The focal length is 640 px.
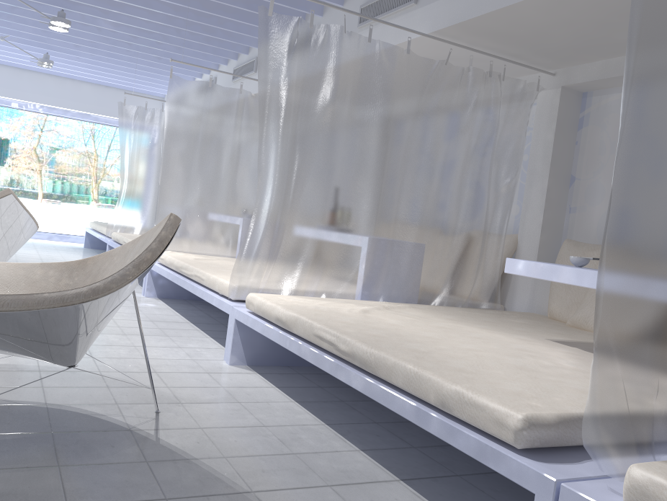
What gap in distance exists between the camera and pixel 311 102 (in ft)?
11.4

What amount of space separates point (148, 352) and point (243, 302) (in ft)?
1.87

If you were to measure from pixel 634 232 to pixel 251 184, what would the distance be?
4449 mm

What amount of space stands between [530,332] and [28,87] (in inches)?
339

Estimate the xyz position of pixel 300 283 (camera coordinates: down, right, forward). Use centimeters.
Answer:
(18, -18, 348)

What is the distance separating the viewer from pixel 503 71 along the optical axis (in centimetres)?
445

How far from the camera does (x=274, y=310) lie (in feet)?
9.49

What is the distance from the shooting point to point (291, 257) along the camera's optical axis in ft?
11.5

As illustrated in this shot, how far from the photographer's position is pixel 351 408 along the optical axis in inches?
111

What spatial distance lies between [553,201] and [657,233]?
9.35 feet

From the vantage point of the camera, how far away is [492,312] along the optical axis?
376 cm

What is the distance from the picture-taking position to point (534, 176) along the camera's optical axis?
4.31 metres

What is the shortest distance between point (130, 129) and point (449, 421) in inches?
250

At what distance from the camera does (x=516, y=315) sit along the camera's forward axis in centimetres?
380

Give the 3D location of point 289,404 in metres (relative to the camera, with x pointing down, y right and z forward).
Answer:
(0.66, -0.19, 2.76)

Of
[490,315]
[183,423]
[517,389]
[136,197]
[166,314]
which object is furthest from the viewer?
[136,197]

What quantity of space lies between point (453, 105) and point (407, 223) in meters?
0.77

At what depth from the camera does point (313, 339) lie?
2.53m

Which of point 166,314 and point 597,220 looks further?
point 166,314

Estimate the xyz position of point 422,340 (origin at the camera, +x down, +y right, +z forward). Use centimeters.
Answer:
(34, 34, 243)

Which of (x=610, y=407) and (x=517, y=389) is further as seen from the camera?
(x=517, y=389)

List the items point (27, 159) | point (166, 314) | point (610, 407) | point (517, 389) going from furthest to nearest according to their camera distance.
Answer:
point (27, 159) > point (166, 314) > point (517, 389) > point (610, 407)

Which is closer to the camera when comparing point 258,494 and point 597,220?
point 258,494
